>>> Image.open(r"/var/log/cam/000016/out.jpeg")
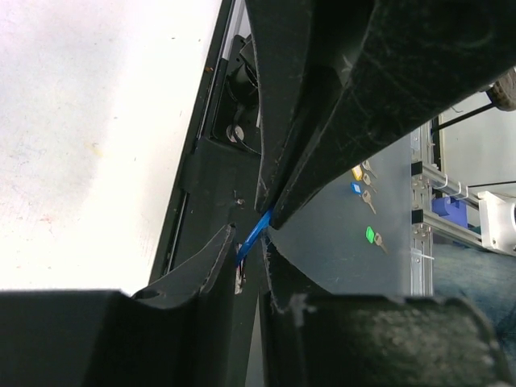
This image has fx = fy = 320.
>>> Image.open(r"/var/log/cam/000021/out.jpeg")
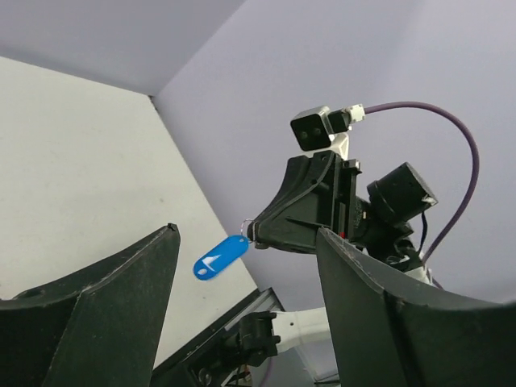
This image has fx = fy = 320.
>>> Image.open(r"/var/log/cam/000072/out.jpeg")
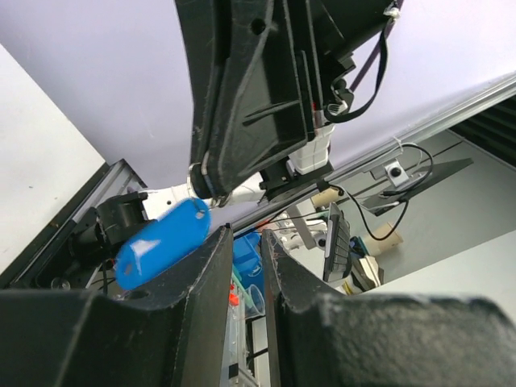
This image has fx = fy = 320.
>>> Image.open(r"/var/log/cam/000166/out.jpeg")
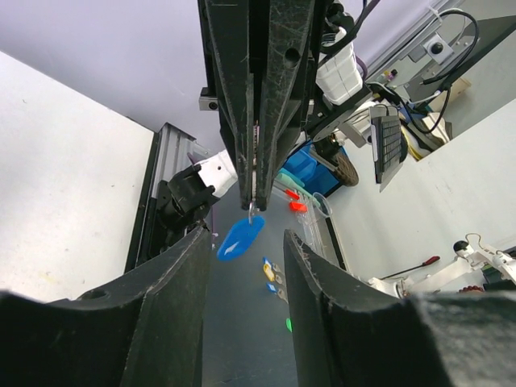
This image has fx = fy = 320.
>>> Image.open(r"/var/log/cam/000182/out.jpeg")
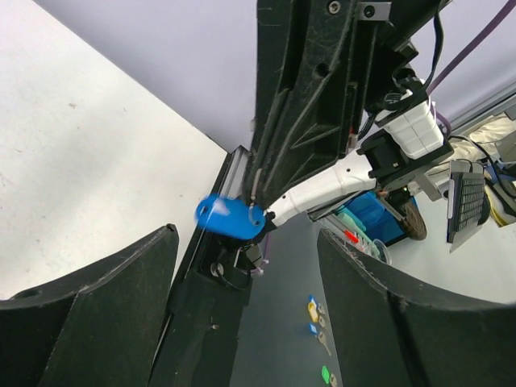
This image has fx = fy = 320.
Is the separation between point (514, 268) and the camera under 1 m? No.
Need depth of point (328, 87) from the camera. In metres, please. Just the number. 0.19
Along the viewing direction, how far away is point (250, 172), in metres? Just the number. 0.17
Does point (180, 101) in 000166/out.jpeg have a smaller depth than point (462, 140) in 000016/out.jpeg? Yes.
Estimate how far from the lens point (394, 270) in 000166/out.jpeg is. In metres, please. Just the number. 2.29
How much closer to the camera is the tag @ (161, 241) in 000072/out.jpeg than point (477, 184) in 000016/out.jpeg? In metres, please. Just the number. 1.91
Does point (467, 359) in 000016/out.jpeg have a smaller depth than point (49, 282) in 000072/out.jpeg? Yes.
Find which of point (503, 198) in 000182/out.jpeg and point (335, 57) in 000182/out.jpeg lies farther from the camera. point (503, 198) in 000182/out.jpeg
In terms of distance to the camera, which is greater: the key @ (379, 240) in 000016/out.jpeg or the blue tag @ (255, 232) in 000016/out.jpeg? key
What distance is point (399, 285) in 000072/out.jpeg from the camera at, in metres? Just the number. 2.40
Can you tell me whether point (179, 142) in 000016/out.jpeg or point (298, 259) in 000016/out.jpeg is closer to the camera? point (179, 142) in 000016/out.jpeg
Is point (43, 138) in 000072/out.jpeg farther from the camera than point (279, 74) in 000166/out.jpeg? Yes.
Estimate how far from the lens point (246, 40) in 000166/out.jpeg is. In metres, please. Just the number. 0.16
